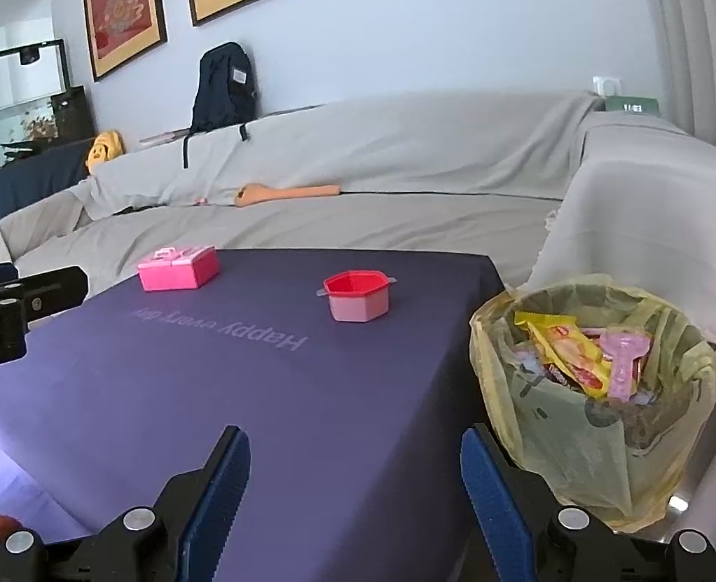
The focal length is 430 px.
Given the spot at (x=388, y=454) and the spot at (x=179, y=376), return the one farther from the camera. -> Looking at the spot at (x=388, y=454) and the spot at (x=179, y=376), the one further back is the spot at (x=179, y=376).
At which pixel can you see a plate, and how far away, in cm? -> I can't answer that: there isn't a plate in the photo.
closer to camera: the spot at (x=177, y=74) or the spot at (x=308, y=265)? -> Between the spot at (x=308, y=265) and the spot at (x=177, y=74), the nearer to the camera turns out to be the spot at (x=308, y=265).
